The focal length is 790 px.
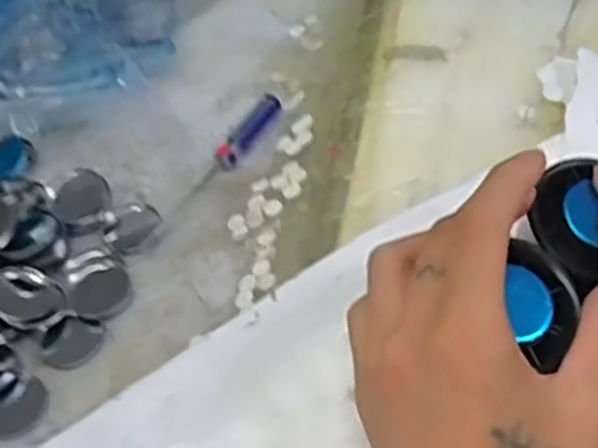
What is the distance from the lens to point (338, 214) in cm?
39.4

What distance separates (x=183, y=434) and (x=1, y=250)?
13.9cm

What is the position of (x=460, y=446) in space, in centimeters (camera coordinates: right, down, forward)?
(5.0, 6.9, 24.1)

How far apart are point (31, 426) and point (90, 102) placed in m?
0.172

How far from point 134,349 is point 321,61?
20.3 centimetres

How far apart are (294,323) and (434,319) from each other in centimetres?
10.5

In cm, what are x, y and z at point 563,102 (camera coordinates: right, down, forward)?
(13.9, -6.4, 41.7)

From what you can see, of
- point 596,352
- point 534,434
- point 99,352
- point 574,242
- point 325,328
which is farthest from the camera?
point 99,352

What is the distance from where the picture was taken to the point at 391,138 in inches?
16.27

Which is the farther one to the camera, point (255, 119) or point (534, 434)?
point (255, 119)

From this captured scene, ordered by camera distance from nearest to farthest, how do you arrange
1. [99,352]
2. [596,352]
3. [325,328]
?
[596,352] → [325,328] → [99,352]

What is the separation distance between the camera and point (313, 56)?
1.562ft

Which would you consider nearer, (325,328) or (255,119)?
(325,328)

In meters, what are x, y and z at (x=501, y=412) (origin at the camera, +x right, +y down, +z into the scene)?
(0.064, 0.059, 0.244)

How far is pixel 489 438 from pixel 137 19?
0.363 meters

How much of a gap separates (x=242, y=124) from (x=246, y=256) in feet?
0.303

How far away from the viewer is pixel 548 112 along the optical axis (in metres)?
0.417

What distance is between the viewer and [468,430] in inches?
9.50

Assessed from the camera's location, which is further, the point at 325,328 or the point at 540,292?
the point at 325,328

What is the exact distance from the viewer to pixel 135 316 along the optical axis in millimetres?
388

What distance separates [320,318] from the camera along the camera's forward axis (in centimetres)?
34.7

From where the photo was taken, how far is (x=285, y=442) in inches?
12.33

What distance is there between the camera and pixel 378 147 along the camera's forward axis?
41.1 centimetres
